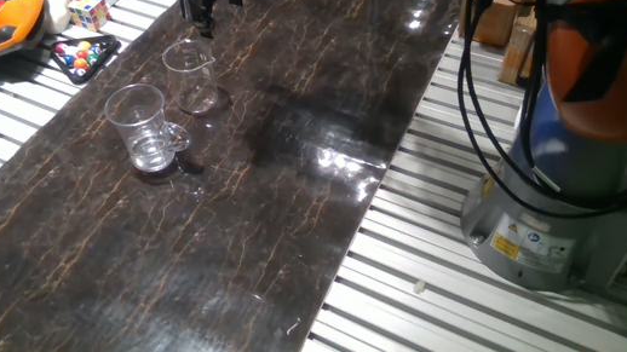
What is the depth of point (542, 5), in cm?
50.7
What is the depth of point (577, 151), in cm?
53.4
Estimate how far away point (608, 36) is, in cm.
46.6
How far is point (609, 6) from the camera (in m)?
0.46
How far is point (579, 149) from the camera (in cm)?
53.0
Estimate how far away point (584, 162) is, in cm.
54.8
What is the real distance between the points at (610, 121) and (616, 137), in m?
0.02
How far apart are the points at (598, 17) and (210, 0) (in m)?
0.48
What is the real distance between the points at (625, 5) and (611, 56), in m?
0.04
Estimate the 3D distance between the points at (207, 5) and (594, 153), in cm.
51.0
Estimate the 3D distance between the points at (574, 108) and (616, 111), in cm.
3.4
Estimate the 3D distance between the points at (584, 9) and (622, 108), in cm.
9.3
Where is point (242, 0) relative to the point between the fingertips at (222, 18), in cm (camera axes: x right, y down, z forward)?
2.9, -3.1, 1.6
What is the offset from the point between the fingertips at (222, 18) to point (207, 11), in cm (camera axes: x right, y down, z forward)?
-1.1, 0.4, -6.6
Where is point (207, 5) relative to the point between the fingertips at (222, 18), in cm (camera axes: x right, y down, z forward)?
-1.1, -0.4, -7.1
